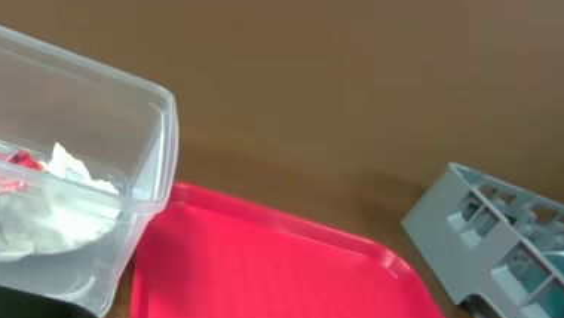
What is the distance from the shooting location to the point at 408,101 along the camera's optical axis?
2.186ft

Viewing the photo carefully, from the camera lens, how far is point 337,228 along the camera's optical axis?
52.2 cm

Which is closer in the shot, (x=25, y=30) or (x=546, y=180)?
(x=25, y=30)

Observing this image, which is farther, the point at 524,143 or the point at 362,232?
the point at 524,143

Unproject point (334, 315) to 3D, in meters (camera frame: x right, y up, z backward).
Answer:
(0.044, -0.135, -0.411)

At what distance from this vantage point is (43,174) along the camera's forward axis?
0.230 m

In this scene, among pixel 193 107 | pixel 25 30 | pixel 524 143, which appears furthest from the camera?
pixel 524 143

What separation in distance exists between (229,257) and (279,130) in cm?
26.8

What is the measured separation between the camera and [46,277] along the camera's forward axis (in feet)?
0.973

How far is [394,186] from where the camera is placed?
72.6cm

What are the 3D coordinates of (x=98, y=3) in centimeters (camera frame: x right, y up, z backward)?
(-20.5, 17.3, -53.0)

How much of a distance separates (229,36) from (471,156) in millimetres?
394

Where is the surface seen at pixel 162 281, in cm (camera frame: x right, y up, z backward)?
(-9.0, -9.2, -34.8)

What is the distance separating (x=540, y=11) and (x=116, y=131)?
0.543 m

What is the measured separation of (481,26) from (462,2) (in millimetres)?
43

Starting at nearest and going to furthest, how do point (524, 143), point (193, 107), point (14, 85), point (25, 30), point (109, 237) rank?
point (109, 237), point (14, 85), point (25, 30), point (193, 107), point (524, 143)

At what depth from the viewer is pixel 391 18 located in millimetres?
608

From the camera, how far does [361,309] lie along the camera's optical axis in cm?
43.8

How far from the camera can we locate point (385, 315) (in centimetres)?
44.7

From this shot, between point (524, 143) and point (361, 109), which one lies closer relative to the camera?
point (361, 109)

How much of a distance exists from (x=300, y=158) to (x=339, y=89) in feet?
0.347

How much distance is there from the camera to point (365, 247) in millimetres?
530
